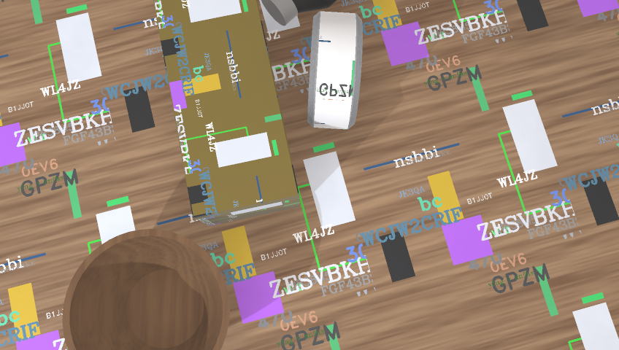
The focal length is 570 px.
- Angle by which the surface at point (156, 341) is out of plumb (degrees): 90
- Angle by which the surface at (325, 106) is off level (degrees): 54
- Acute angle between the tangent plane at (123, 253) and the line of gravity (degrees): 21
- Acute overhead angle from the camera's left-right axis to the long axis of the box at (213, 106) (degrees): 78
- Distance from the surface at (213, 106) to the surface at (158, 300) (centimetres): 16
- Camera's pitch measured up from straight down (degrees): 10
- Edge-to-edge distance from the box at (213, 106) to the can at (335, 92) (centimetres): 2
